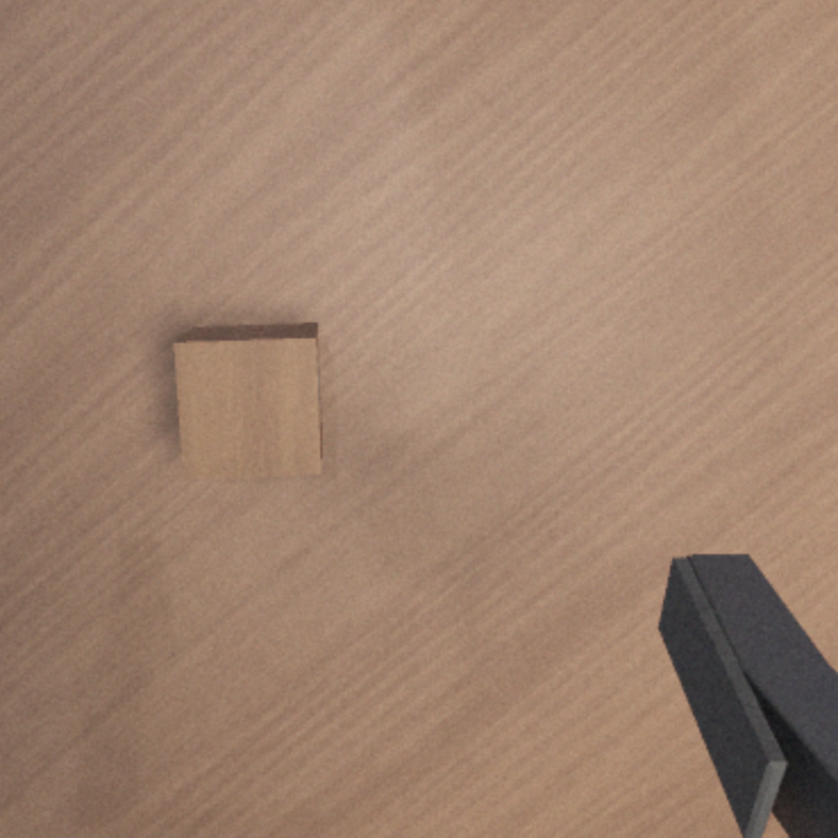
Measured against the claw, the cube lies left.
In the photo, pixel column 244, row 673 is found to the left of the gripper.
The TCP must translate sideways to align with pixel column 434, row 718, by 33 mm to the right.
